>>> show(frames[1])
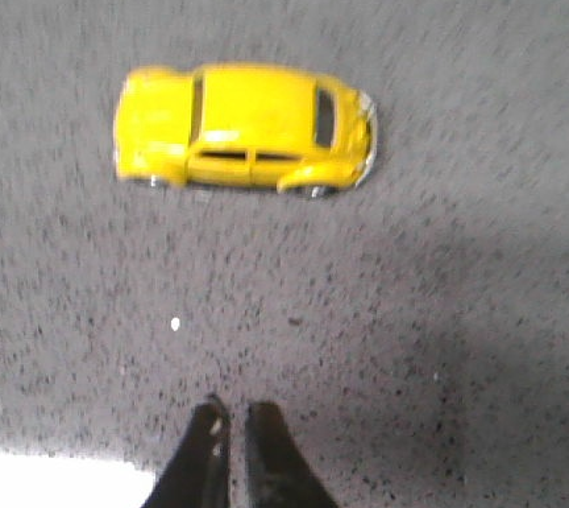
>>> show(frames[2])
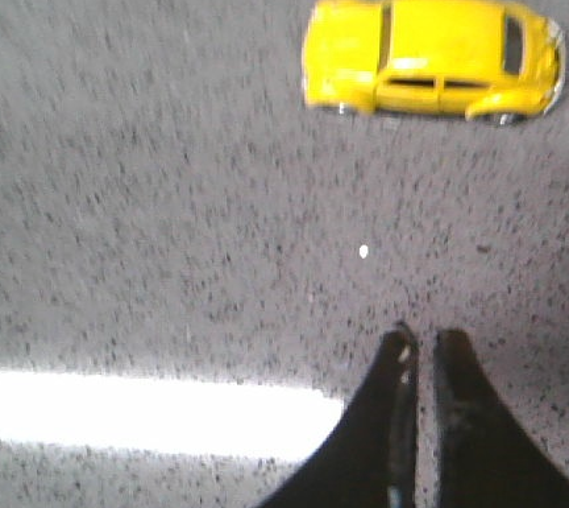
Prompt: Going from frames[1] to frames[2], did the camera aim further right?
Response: no

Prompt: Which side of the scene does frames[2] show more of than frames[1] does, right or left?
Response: left

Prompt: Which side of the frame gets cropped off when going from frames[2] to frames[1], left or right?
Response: left

